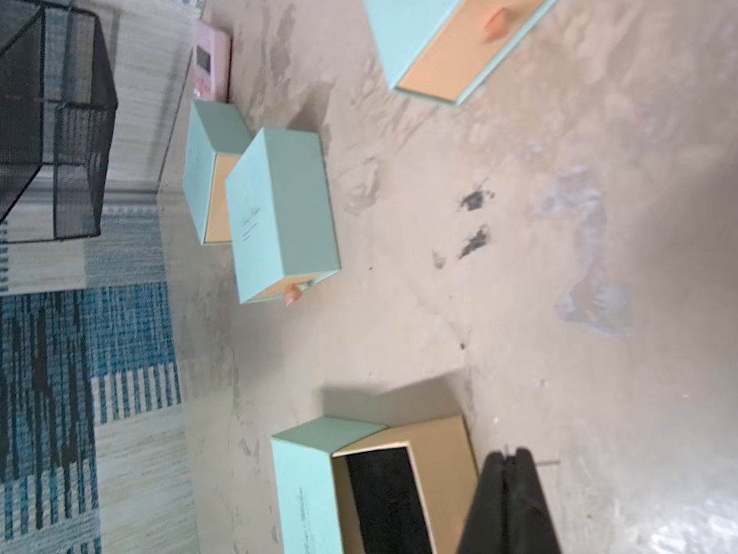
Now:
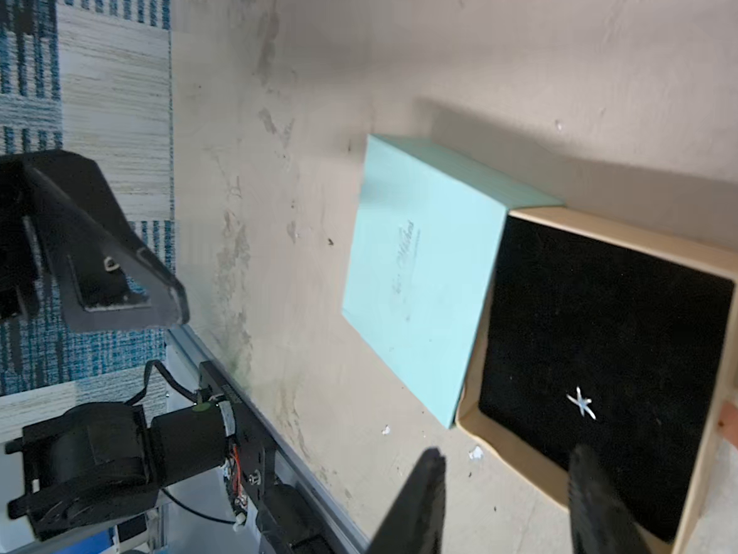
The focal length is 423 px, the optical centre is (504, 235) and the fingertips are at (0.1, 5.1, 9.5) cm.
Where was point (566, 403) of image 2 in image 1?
out of view
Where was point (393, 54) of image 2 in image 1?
[294, 366]
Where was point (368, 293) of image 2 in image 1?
out of view
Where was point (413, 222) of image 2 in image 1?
[301, 487]
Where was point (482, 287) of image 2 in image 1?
[337, 517]
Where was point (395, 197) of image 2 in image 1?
[289, 475]
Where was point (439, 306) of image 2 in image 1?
[324, 544]
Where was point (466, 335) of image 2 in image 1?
out of view
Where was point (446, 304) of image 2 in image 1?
[327, 542]
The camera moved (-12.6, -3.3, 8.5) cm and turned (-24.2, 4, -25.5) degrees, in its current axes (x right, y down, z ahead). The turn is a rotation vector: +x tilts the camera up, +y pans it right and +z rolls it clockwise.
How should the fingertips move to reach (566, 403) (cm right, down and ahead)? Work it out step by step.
In image 1: out of view, so can't triangulate
Depth ≈ 15.6 cm
Right of the camera ≈ 2.3 cm
Down from the camera ≈ 5.8 cm
Offset = (right, down, depth) − fingertips = (2.3, 5.8, 15.6) − (0.1, 5.1, 9.5) = (2.2, 0.7, 6.1) cm
Would closing now pinch that exact spot? no
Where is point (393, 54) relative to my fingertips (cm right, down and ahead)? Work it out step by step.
In image 1: (294, 366)
Lens distortion: small
Without the rotation = (294, 366) rotated by (24.2, -4, 25.5) degrees = (257, 76)
Disparity in x = 257 − 393 = -136 px
Pixels from centre = 257 − 504 = -247 px
Depth = (focal length × move right − pixels from centre × move ahead) / disparity = (423 × (-12.6) − (-247) × 8.5) / (-136) = (-5329.8 − (-2099.5)) / (-136) = -3230.3 / (-136) = 23.8 cm
Right of the camera ≈ -6.2 cm
Down from the camera ≈ -9.5 cm
Offset = (right, down, depth) − fingertips = (-6.2, -9.5, 23.8) − (0.1, 5.1, 9.5) = (-6.3, -14.6, 14.3) cm
Would closing now pinch that exact spot? no
